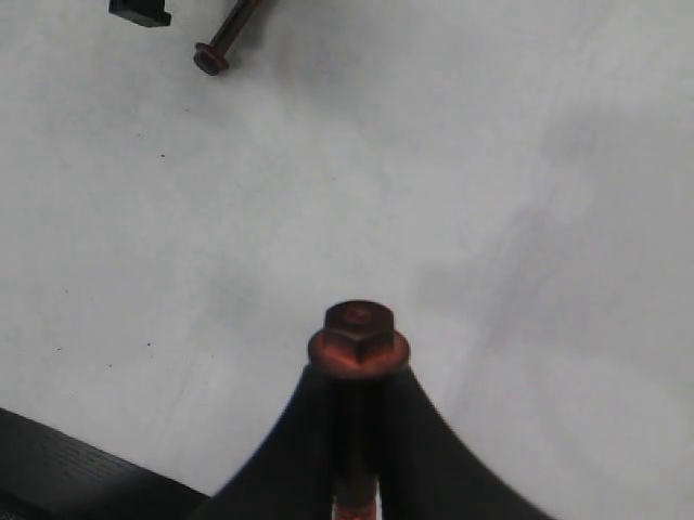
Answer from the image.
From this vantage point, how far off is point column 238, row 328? 29.7 centimeters.
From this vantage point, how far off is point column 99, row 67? 31.2 centimeters.
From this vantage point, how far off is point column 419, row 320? 29.7 centimeters.
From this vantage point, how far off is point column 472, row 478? 7.7 centimeters.
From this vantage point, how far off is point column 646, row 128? 30.6 centimeters.
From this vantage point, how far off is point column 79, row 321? 29.8 centimeters.
